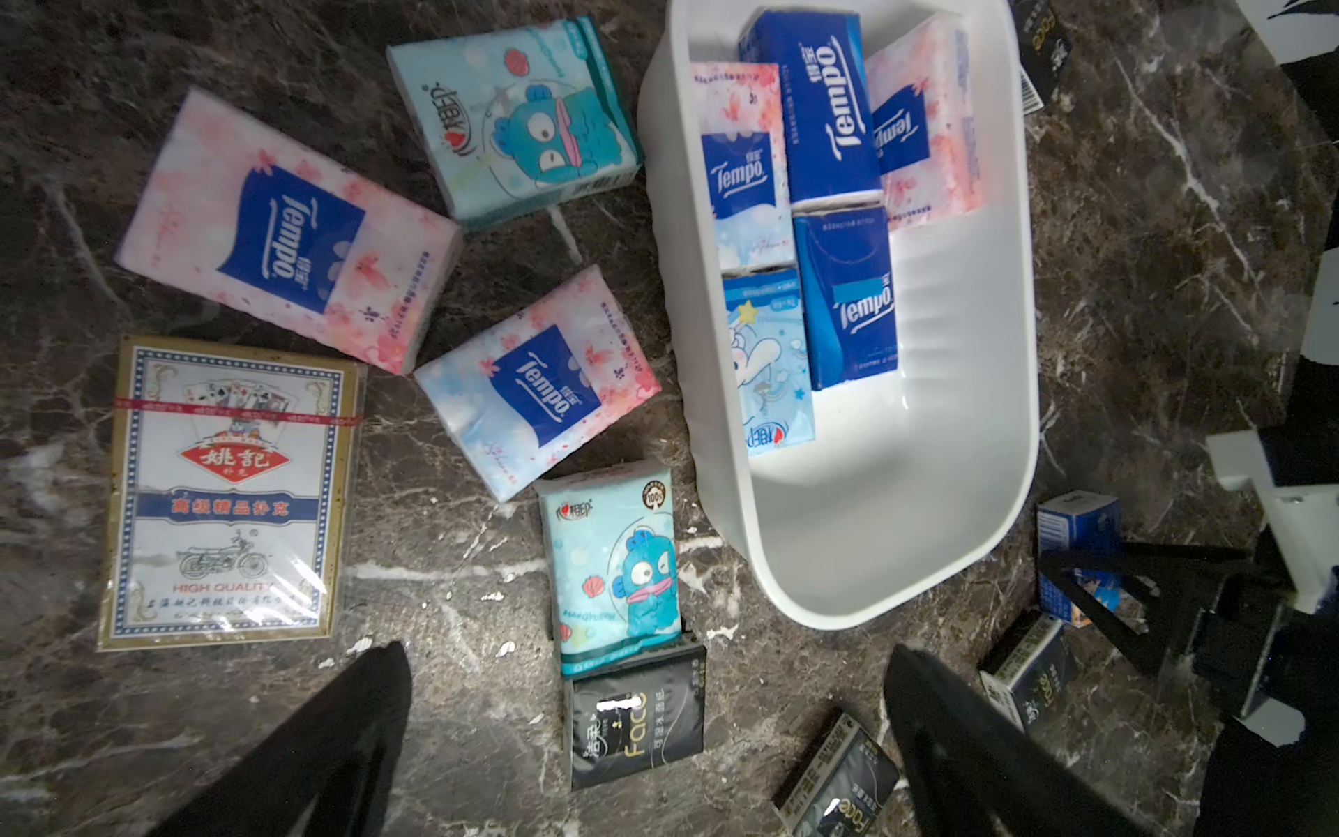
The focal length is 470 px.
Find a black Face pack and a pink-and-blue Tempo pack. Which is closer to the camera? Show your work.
Black Face pack: at (633, 718), depth ~ 20.0 cm
Pink-and-blue Tempo pack: at (536, 384), depth ~ 16.7 cm
Depths: 16.7 < 20.0
Closer to the camera: pink-and-blue Tempo pack
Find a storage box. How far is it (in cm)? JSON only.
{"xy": [906, 508], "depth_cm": 25.0}
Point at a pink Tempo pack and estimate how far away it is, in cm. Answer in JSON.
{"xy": [289, 231], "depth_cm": 13.7}
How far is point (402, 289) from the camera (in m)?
0.150
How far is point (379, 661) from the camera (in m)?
0.082
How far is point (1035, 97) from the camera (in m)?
0.271
